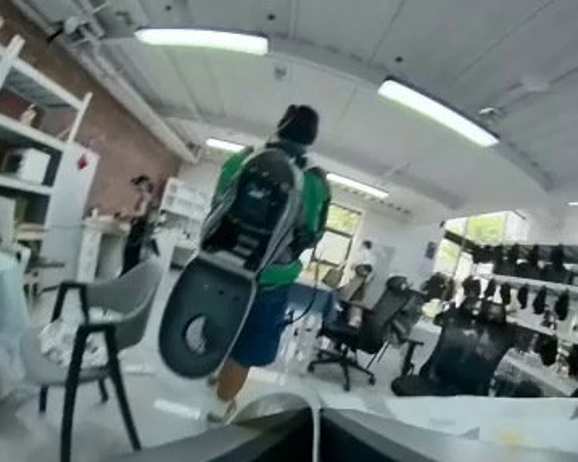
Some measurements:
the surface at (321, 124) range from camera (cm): 356
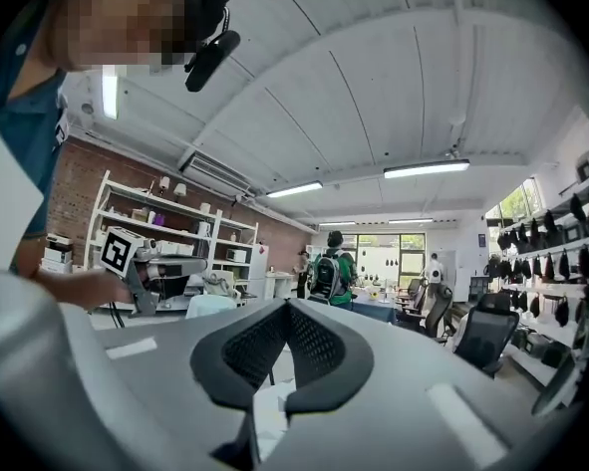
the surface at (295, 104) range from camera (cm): 133
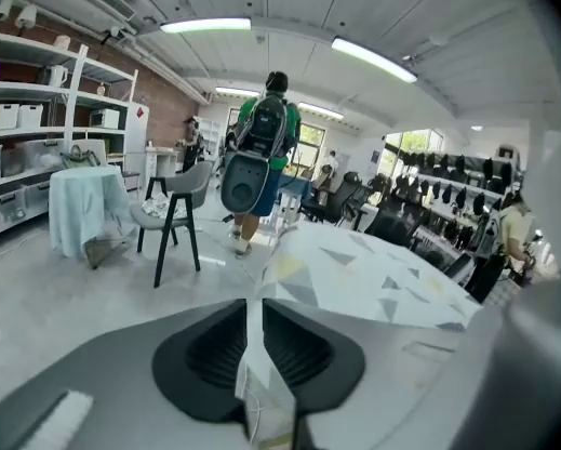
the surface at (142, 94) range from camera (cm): 206
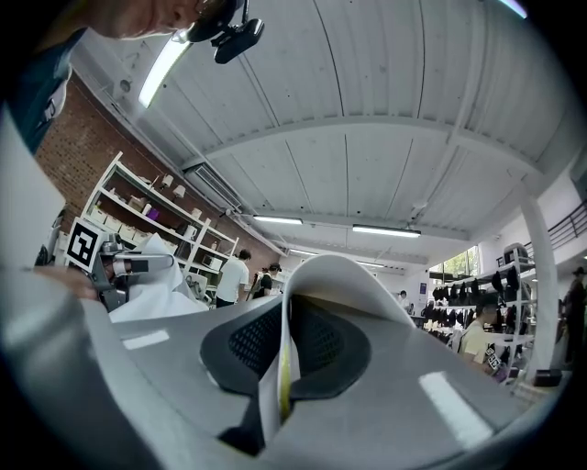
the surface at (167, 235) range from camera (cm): 231
